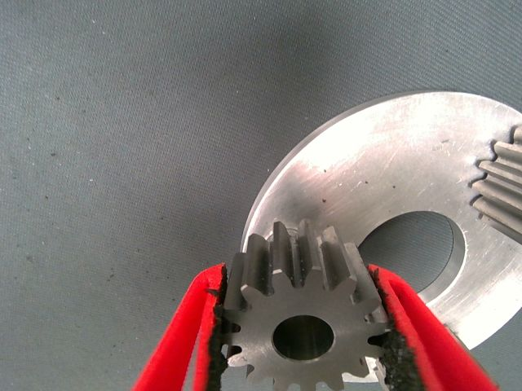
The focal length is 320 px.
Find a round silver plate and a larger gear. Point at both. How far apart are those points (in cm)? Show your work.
Round silver plate: at (394, 156), depth ≈ 11.5 cm
Larger gear: at (303, 307), depth ≈ 7.4 cm
Offset across the image ≈ 5.6 cm
Depth offset = 11.5 - 7.4 = 4.1 cm
Straight-line distance = √(offset across the image² + depth offset²) = √(5.6² + 4.1²) = 6.9 cm
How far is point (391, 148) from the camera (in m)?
0.114
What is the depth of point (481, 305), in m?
0.150
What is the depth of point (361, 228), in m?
0.126
